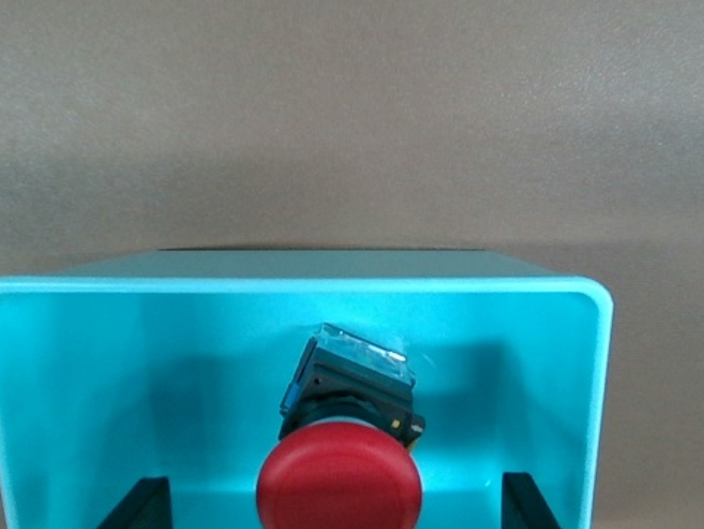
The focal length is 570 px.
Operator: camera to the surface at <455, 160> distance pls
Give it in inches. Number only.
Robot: 7.4
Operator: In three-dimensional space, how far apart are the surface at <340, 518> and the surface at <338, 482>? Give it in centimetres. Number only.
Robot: 0.9
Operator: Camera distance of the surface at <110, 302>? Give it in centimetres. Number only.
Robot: 17.5
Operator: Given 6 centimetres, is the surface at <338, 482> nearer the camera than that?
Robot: No.
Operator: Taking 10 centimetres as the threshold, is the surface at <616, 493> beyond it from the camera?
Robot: Yes.
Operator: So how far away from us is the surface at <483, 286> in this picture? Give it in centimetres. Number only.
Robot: 12.4
